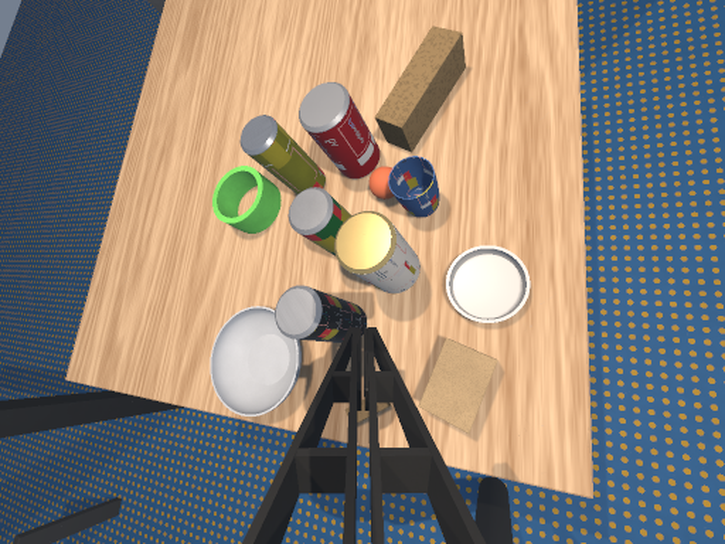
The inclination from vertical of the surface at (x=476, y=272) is 90°.
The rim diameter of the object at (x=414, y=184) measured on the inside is 5.1 centimetres.
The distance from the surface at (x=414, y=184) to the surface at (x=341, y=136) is 11.3 centimetres.
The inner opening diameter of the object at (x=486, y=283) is 8.2 centimetres.
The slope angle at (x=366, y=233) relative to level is 0°.
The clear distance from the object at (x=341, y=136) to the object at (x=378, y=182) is 1.8 centimetres.
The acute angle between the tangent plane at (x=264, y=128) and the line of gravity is 89°.
